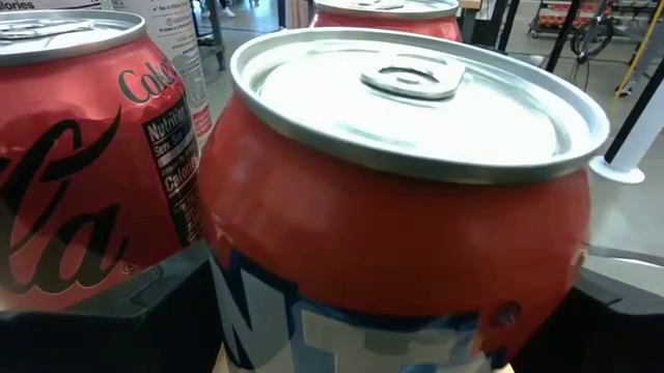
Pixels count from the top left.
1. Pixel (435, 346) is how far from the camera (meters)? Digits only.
0.053
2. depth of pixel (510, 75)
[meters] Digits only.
0.080
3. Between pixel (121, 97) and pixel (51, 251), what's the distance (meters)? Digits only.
0.039
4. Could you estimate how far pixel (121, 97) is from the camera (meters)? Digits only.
0.075
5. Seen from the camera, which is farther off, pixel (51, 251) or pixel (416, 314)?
pixel (51, 251)
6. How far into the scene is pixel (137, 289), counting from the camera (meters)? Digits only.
0.064
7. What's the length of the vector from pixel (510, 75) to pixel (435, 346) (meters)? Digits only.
0.064
